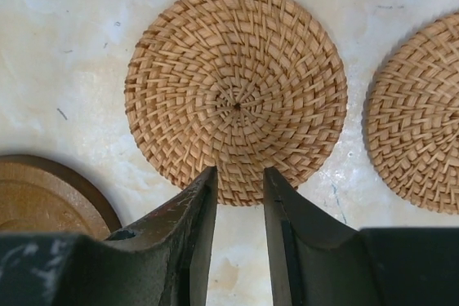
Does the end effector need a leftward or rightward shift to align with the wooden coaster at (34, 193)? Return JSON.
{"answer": "left"}
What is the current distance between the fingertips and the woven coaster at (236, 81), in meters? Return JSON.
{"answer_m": 0.042}
